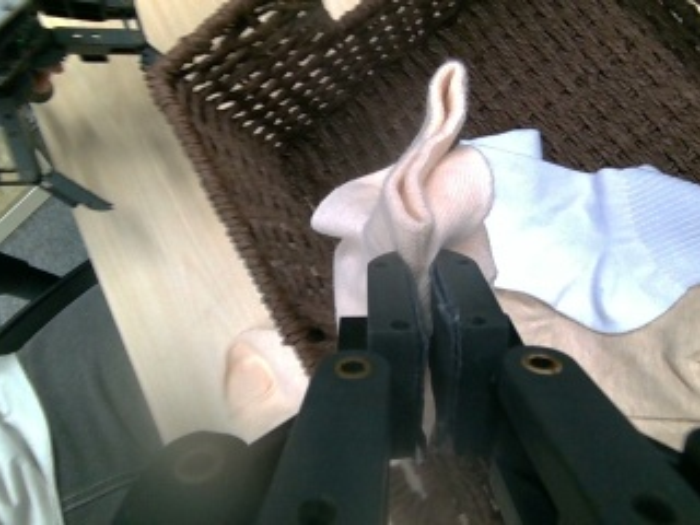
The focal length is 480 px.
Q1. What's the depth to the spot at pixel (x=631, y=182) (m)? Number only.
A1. 0.242

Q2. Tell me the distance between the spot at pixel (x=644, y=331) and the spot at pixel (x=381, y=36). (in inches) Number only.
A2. 8.6

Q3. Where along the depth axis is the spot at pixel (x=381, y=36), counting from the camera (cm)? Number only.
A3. 28.4

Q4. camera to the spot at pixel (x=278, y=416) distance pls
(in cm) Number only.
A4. 30.5

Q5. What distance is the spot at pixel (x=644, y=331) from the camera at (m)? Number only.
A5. 0.226

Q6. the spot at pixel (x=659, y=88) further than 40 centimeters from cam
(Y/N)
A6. N.

